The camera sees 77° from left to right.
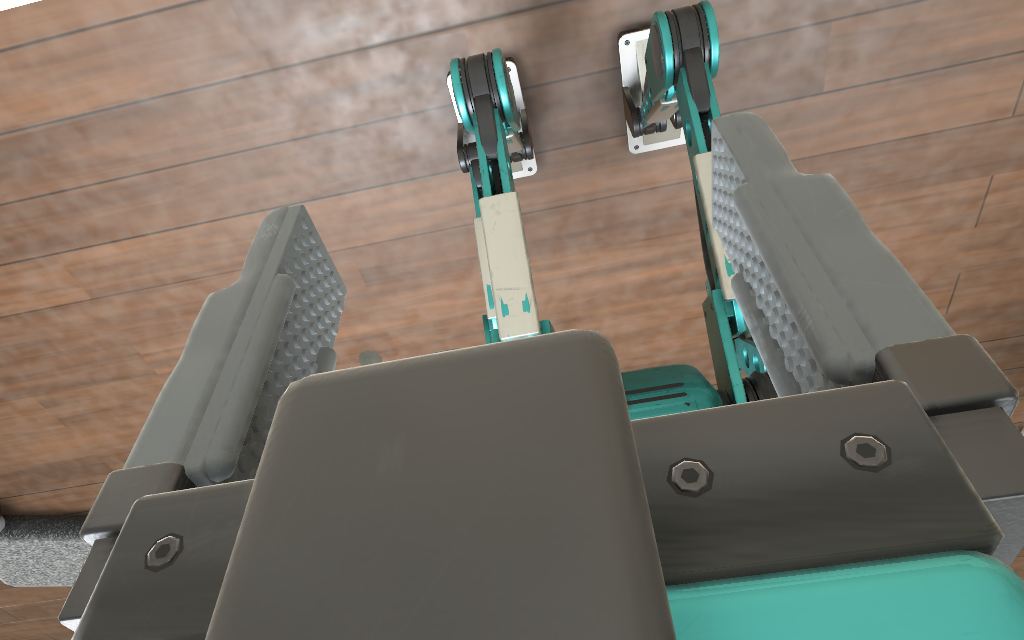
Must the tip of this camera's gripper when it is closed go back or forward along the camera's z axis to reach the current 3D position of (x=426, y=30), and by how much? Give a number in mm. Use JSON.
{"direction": "forward", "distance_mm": 844}

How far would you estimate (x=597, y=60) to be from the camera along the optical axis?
3.410 feet

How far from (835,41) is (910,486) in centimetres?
117.6

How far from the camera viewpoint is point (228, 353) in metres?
0.116

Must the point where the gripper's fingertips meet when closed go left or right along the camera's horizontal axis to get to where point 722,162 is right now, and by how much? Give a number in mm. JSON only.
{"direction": "right", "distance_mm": 44}

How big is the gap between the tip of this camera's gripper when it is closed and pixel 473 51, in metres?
0.958

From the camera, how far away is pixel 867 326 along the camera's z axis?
89mm

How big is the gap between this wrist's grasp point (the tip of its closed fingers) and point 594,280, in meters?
1.209

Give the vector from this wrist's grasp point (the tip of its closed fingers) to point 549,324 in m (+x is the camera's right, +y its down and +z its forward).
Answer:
(0.034, 0.030, 0.426)

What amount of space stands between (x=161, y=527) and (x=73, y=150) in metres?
1.305

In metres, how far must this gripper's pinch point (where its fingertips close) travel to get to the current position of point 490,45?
0.955

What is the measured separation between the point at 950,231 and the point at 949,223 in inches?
0.88

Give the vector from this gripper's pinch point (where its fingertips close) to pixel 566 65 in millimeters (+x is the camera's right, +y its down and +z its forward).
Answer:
(89, -387, 887)

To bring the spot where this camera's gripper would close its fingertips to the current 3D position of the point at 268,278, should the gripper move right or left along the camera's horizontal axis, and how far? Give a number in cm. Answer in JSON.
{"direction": "left", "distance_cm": 5.0}

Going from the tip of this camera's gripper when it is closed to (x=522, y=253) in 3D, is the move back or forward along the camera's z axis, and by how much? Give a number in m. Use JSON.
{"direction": "forward", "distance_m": 0.436}

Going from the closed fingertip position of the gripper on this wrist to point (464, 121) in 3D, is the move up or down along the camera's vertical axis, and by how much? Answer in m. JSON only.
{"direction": "up", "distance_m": 0.174}

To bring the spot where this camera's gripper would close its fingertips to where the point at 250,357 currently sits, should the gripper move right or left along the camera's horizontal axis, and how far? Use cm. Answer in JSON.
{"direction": "left", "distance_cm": 4.7}

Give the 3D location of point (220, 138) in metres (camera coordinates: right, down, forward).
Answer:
(-0.504, -0.314, 1.111)

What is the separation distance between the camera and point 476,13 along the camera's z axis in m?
0.985

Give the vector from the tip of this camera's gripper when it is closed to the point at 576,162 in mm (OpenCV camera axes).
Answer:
(117, -259, 1007)
